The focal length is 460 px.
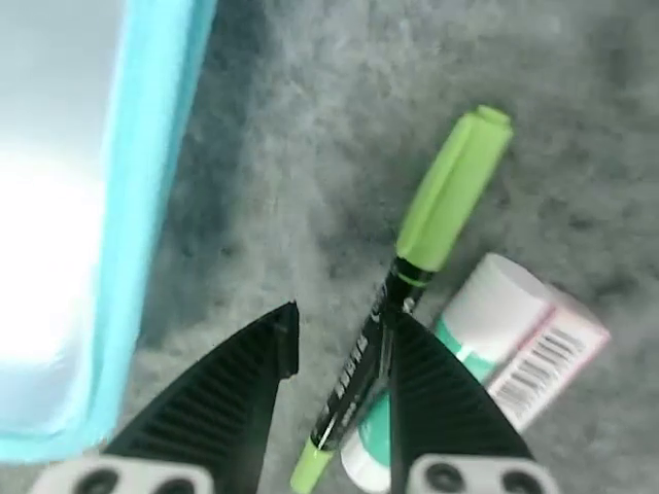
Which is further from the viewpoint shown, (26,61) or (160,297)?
(160,297)

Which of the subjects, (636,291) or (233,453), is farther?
(636,291)

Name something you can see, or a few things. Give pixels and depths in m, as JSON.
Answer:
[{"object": "glue stick", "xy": [515, 329], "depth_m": 0.122}, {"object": "green pen", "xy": [453, 185], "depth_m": 0.111}]

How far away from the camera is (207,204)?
0.125m

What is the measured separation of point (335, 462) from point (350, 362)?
0.166ft

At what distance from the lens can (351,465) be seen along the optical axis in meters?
0.158

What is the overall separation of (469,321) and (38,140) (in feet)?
0.401

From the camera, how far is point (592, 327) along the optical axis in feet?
0.412

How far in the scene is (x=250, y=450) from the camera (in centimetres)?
9.1

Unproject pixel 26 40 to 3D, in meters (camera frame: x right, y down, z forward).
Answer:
(-0.074, -0.049, 0.109)

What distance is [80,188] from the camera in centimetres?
12.4

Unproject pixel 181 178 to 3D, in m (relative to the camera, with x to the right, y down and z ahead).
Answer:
(-0.041, -0.018, 0.122)

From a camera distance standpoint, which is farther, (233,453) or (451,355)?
(451,355)

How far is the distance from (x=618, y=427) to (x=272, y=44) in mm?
161

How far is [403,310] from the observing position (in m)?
0.128

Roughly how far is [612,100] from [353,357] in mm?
96

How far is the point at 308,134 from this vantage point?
4.58 inches

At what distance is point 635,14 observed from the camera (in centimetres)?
10.3
